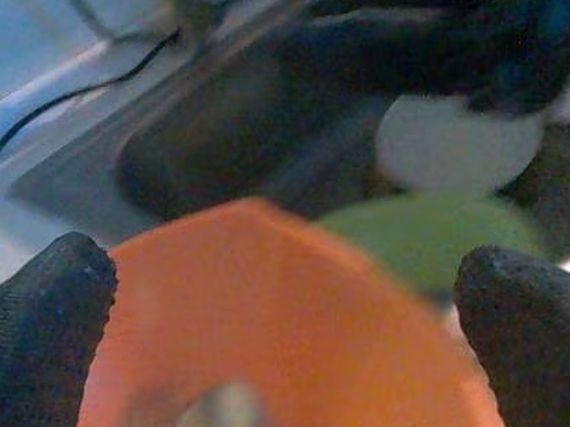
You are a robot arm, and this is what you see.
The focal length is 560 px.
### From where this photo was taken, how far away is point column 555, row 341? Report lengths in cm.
7.7cm

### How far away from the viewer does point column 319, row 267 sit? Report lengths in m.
0.222m

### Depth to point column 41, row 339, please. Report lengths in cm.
7.0cm

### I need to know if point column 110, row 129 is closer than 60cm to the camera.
Yes

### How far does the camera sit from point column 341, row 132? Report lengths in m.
0.675m

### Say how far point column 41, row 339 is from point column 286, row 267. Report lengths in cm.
16.2cm

